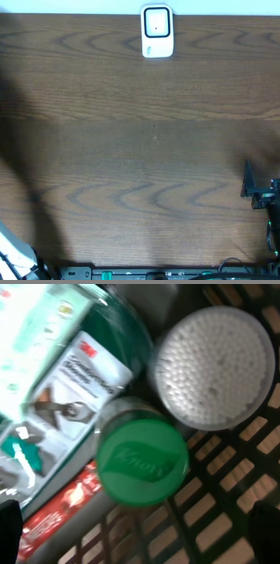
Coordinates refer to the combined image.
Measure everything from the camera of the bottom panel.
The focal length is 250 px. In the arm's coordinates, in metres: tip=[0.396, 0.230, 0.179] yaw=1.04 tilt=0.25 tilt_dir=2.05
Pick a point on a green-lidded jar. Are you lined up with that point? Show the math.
Green-lidded jar: at (142, 462)
Where the gripper would land: (118, 448)
Error right in the image: about 0.016 m
Error up in the image: about -0.010 m
Image right, in the arm's axes = (cos(yaw), sin(yaw)) = (cos(1.04), sin(1.04)) = (0.506, 0.862)
Image up, in the arm's axes = (-sin(yaw), cos(yaw)) = (-0.862, 0.506)
Move = error right * image right + error up * image up = 0.016 * (0.506, 0.862) + (-0.010) * (-0.862, 0.506) = (0.017, 0.009) m
Goal = tip + move = (0.396, 0.230) + (0.017, 0.009) = (0.413, 0.239) m
Distance to move = sqrt(0.017^2 + 0.009^2) = 0.019 m
Lined up (within 0.02 m)? 0.019 < 0.02, so yes
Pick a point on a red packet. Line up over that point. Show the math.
Red packet: at (59, 509)
Where the gripper would land: (118, 448)
Error right in the image: about -0.055 m
Error up in the image: about -0.092 m
Image right, in the arm's axes = (cos(yaw), sin(yaw)) = (cos(1.04), sin(1.04)) = (0.506, 0.862)
Image up, in the arm's axes = (-sin(yaw), cos(yaw)) = (-0.862, 0.506)
Move = error right * image right + error up * image up = -0.055 * (0.506, 0.862) + (-0.092) * (-0.862, 0.506) = (0.051, -0.094) m
Goal = tip + move = (0.396, 0.230) + (0.051, -0.094) = (0.447, 0.136) m
Distance to move = sqrt(0.051^2 + (-0.094)^2) = 0.107 m
Lined up to begin with (within 0.02 m)? 0.107 >= 0.02, so no
